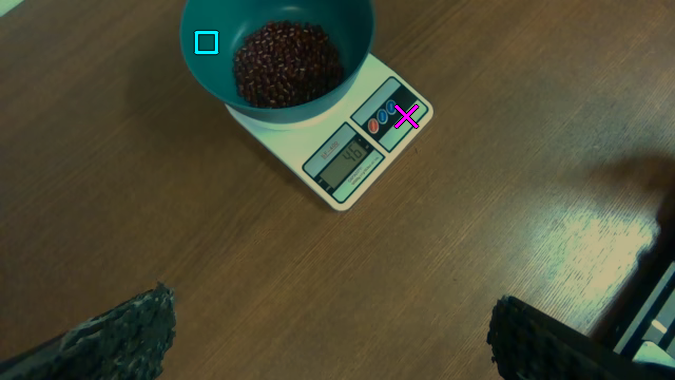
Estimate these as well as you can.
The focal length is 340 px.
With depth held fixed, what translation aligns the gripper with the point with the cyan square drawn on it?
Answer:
Left 4.9 inches, then up 2.2 inches.
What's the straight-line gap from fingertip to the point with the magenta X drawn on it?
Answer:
11.8 inches.
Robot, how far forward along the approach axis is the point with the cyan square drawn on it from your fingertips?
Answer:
10.9 inches.
